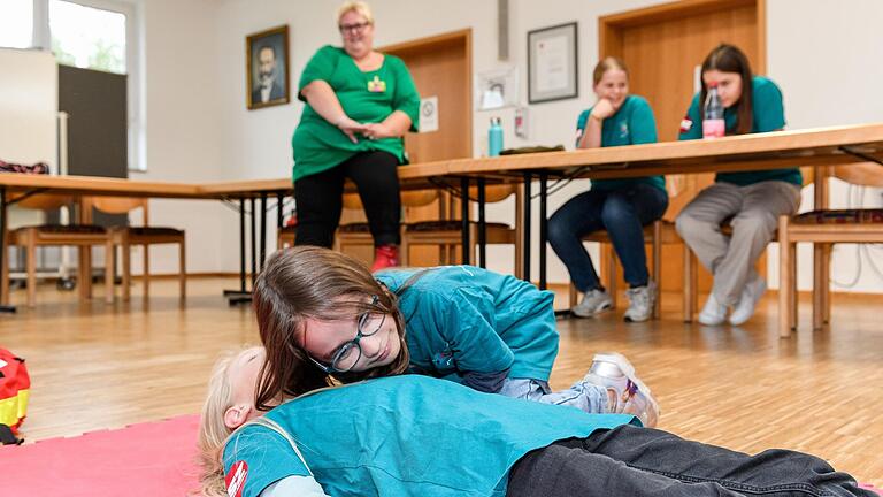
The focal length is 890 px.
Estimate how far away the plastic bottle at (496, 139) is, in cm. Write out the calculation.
Endpoints: (495, 117), (495, 156)
Real size: about 18.8 cm
Size in pixels = 156 - 117 = 39 px
Distance = focal length * real size / size in pixels = 890 * 18.8 / 39 = 429.0 cm
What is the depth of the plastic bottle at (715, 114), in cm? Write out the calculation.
Endpoints: (712, 83), (714, 138)
Real size: about 18.4 cm
Size in pixels = sqrt((714 - 712)^2 + (138 - 83)^2) = 55 px
Distance = focal length * real size / size in pixels = 890 * 18.4 / 55 = 297.7 cm
